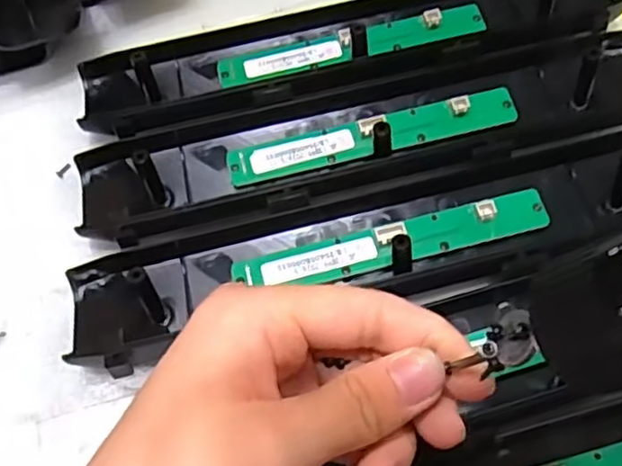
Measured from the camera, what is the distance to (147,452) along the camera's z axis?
172mm

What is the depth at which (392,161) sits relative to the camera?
29.9 centimetres

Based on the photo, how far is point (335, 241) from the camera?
296mm

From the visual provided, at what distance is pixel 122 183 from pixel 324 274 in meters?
0.106

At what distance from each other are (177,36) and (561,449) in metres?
0.279

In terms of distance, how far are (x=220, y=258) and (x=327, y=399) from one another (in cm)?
13.2

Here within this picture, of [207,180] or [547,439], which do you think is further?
[207,180]

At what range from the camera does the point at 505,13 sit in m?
0.351

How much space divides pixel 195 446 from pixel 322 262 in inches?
5.25

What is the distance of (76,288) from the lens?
29.8cm

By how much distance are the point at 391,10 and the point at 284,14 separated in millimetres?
59

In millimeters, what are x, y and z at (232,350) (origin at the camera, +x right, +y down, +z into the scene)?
(-21, 32, 185)

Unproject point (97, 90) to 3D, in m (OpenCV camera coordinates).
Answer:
(-0.110, -0.074, 0.351)

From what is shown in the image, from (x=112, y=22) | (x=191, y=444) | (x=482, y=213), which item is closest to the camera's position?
(x=191, y=444)

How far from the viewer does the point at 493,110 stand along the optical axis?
0.321 m

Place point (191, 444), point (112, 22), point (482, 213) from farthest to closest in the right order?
point (112, 22), point (482, 213), point (191, 444)

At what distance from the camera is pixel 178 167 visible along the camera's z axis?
32.4 cm

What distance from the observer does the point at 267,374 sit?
7.42 inches

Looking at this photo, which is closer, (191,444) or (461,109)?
(191,444)

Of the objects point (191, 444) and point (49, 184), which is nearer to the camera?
point (191, 444)

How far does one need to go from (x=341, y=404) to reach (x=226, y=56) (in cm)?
22.7

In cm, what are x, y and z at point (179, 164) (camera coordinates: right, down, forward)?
(-6.3, -3.3, 32.4)

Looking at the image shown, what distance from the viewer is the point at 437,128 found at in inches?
12.55
